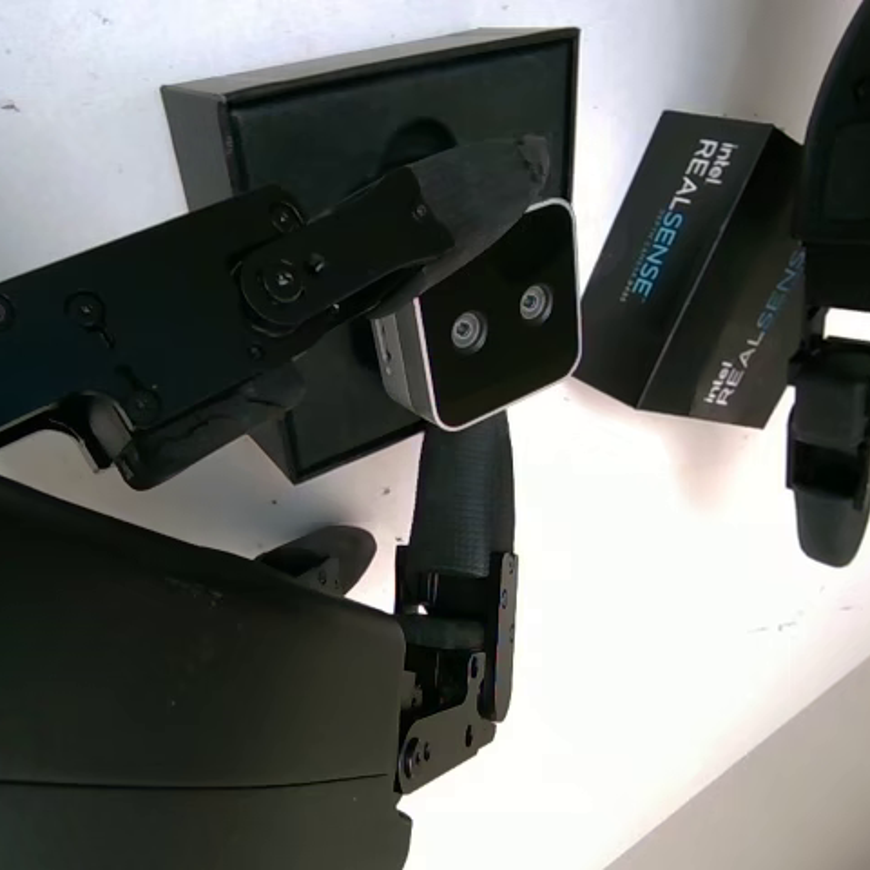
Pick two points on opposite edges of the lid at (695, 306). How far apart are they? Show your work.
Actual size ≈ 9.8 cm
Edge pixels: (678, 416), (727, 118)
Size in pixels = √((727 − 678)² + (416 − 118)²) = 302 px
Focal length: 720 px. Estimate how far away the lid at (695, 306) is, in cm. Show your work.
Depth = focal length × actual size / size in pixels = 720 × 9.8 / 302 = 23.4 cm
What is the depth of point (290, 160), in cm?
14.1
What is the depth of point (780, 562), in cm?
46.7
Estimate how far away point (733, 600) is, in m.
0.46
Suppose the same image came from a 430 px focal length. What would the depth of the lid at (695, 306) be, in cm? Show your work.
Depth = focal length × actual size / size in pixels = 430 × 9.8 / 302 = 14.0 cm
